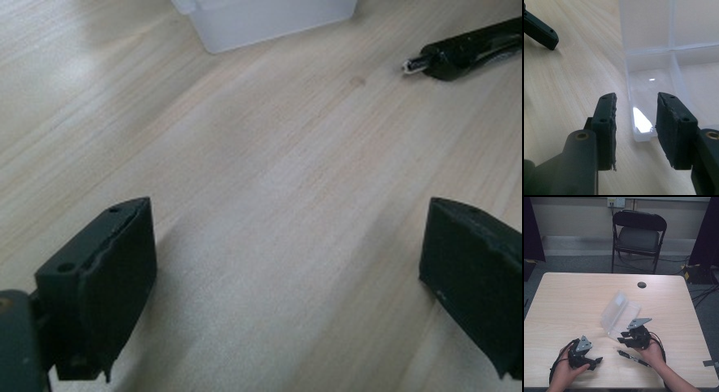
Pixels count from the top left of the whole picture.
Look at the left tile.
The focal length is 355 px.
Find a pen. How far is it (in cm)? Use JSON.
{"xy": [493, 41], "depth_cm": 13.9}
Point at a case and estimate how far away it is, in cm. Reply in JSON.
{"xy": [268, 20], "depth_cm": 15.9}
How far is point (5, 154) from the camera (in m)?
0.123
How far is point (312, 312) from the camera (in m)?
0.098
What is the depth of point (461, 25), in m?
0.159
